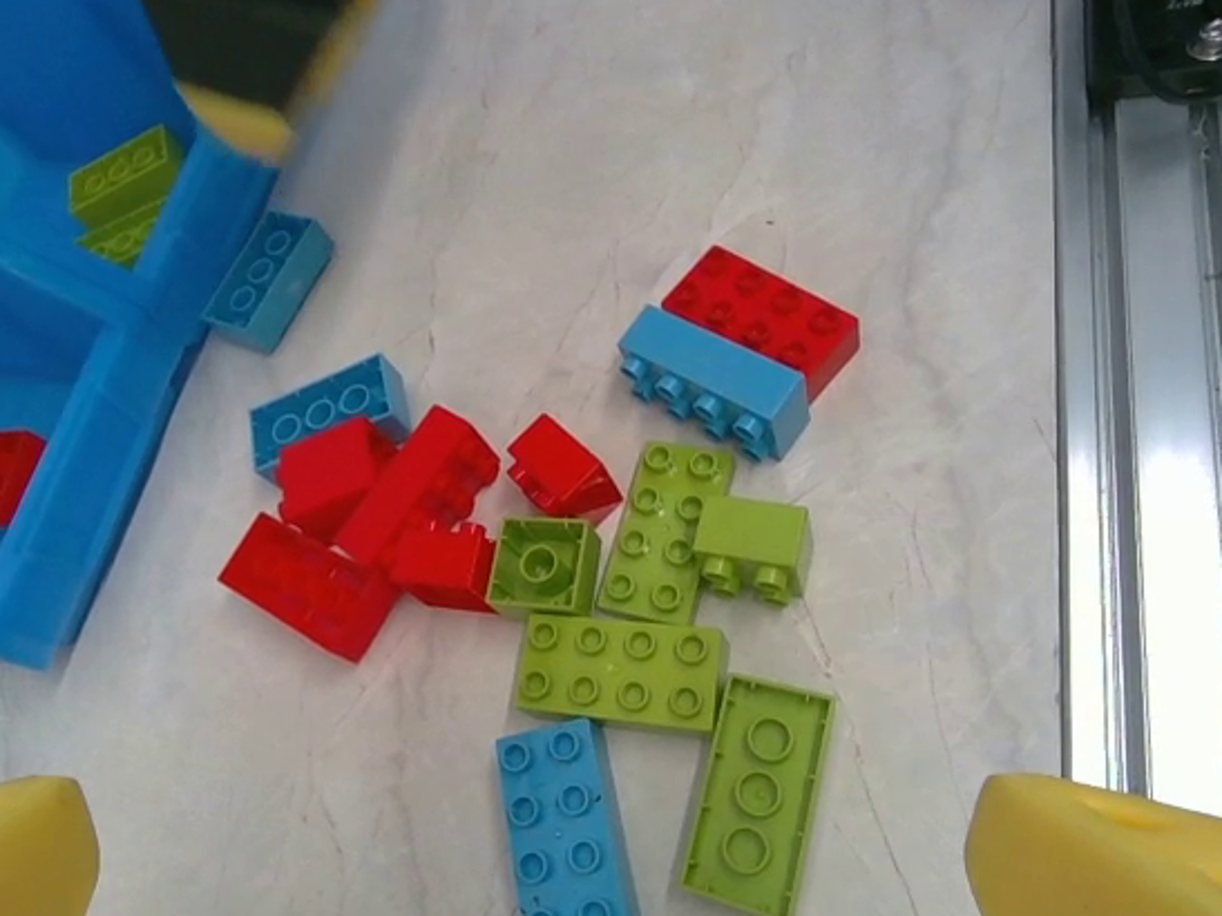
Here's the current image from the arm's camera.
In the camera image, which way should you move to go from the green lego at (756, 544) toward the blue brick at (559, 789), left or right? left
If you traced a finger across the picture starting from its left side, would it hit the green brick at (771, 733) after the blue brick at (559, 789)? yes
